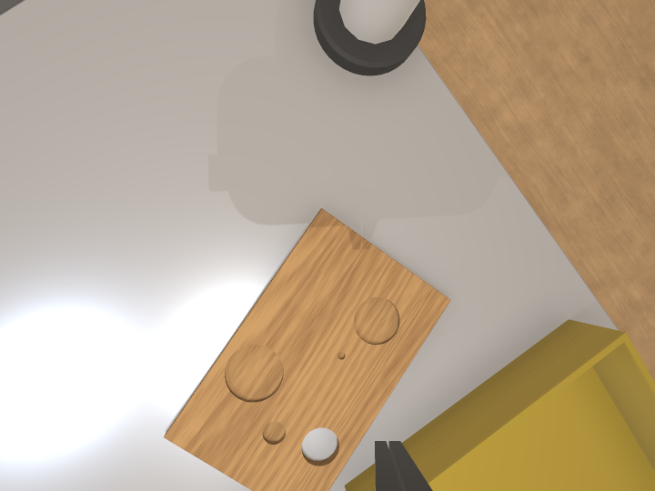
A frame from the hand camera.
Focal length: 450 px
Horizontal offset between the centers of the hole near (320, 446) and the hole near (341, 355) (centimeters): 7.3 cm
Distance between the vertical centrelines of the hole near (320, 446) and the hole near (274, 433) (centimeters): 3.9 cm
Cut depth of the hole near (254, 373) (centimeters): 0.5 cm
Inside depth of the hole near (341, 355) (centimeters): 0.4 cm
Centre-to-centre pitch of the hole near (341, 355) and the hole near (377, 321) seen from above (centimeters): 4.0 cm
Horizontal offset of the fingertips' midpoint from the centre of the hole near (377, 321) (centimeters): 5.1 cm
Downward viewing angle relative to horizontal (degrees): 81 deg
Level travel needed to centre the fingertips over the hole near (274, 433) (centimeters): 7.7 cm
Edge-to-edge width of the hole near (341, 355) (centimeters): 0.6 cm
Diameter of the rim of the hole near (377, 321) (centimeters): 3.8 cm
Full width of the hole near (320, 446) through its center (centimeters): 3.0 cm
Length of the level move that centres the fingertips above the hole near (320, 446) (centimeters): 8.3 cm
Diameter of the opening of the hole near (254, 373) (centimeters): 4.5 cm
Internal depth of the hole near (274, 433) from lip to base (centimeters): 0.6 cm
